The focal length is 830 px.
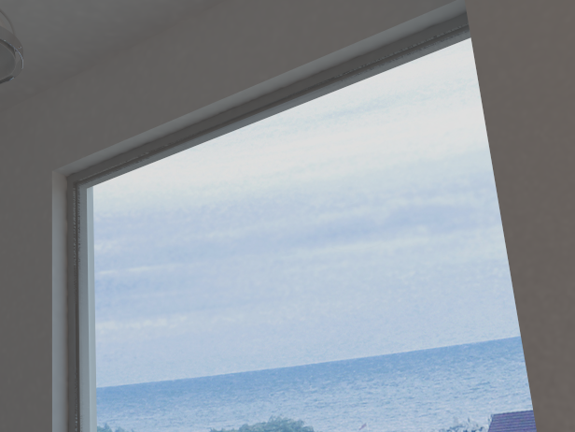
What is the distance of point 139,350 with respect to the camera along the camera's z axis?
394 centimetres

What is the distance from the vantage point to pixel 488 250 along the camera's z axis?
121 inches

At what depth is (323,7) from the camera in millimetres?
3655

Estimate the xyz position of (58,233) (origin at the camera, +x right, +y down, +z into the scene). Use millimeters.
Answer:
(-1201, 92, 4344)

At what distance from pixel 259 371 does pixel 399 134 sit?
1.16 metres

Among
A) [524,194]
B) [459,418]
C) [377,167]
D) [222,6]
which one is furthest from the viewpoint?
[222,6]

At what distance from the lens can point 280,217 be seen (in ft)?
12.0

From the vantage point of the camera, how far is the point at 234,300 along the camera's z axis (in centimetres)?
369

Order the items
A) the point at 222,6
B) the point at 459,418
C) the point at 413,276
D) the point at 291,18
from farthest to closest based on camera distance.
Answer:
the point at 222,6 > the point at 291,18 > the point at 413,276 > the point at 459,418

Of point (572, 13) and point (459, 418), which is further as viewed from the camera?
point (459, 418)

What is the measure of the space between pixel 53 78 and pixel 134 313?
4.64ft

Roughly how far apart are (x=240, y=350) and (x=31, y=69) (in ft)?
6.41

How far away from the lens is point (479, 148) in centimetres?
321

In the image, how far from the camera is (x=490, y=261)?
3.06m

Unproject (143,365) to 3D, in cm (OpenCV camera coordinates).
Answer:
(-69, 71, 390)

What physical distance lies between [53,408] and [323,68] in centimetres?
207

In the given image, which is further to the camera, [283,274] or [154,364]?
[154,364]

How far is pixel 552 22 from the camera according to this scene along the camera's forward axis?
2.81m

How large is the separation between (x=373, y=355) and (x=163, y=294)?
46.5 inches

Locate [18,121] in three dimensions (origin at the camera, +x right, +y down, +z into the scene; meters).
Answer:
(-1.52, -0.53, 4.71)

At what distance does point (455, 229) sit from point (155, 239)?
1.57m

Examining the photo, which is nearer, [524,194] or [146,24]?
[524,194]

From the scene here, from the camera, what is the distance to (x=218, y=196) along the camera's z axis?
3896 mm
